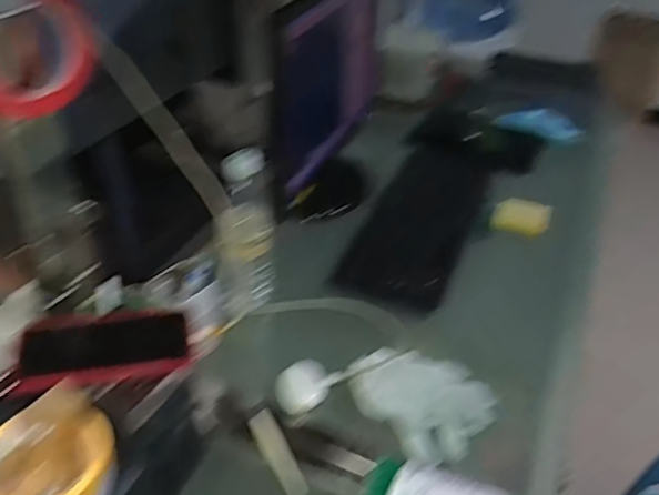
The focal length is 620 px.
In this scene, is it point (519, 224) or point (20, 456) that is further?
point (519, 224)

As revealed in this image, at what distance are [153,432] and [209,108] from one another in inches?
50.31

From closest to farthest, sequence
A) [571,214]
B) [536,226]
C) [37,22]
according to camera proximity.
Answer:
[37,22] < [536,226] < [571,214]

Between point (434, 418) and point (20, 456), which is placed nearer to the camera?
point (20, 456)

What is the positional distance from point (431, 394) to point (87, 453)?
0.379 meters

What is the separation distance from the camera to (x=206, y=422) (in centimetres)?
70.6

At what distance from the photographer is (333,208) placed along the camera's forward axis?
110.8cm

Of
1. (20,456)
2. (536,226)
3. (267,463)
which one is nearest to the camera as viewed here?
(20,456)

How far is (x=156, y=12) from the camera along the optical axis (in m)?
1.618

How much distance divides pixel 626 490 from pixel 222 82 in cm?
132.6

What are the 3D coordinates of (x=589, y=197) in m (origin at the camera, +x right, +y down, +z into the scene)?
(0.464, -0.090, 1.101)

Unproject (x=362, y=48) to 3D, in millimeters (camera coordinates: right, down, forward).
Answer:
(56, -341, 1058)

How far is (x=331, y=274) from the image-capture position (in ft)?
3.375

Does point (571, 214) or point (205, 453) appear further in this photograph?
point (571, 214)

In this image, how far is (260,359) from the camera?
35.65 inches

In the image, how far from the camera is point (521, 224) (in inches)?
38.39

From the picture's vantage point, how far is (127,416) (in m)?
0.552

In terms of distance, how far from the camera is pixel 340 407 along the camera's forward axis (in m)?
0.727

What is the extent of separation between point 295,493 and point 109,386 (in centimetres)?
21.9

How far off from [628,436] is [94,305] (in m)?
0.927

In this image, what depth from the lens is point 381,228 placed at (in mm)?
1047

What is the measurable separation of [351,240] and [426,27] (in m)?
0.827

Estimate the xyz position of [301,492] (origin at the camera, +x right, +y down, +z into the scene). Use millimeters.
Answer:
(-29, 252, 637)
